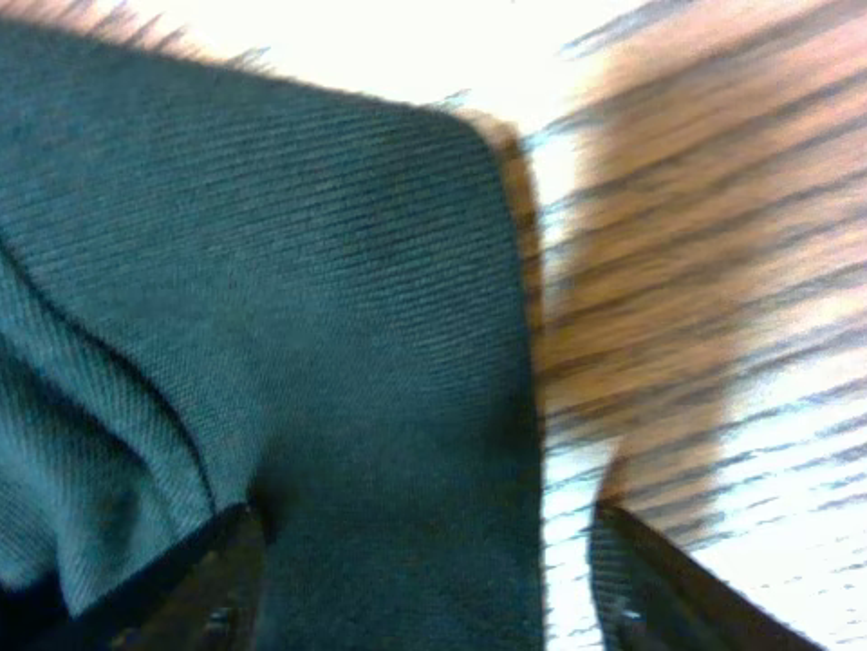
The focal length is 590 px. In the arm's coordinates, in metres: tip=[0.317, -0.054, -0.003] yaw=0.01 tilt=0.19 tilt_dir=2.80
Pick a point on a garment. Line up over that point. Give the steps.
Garment: pixel (186, 297)
Spot straight below the gripper: (423, 538)
Error right in the image ≈ -0.032 m
Error up in the image ≈ 0.041 m
Image right, in the arm's axes = (cos(yaw), sin(yaw)) = (cos(0.01), sin(0.01)) = (1.000, 0.010)
Image up, in the arm's axes = (-sin(yaw), cos(yaw)) = (-0.010, 1.000)
Move = error right * image right + error up * image up = -0.032 * (1.000, 0.010) + 0.041 * (-0.010, 1.000) = (-0.032, 0.041) m
Target = tip + move = (0.317, -0.054) + (-0.032, 0.041) = (0.285, -0.013) m
Length of the move = sqrt((-0.032)^2 + 0.041^2) = 0.052 m
Lined up before moving (within 0.02 m)? 0.052 >= 0.02, so no
